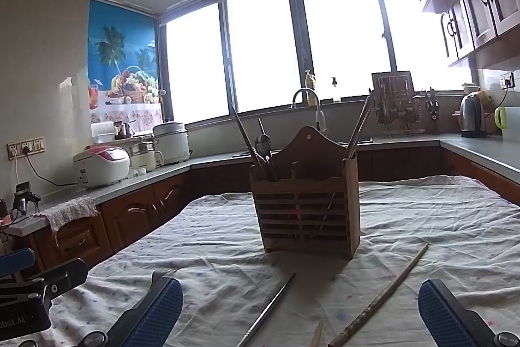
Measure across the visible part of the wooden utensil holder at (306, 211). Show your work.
Physical span: about 18.8 cm
Opposite edges: (302, 129), (307, 252)
Apparent span = sqrt((307 - 302)^2 + (252 - 129)^2) = 123 px
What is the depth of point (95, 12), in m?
1.398
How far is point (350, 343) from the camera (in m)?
0.228
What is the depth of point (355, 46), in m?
1.925
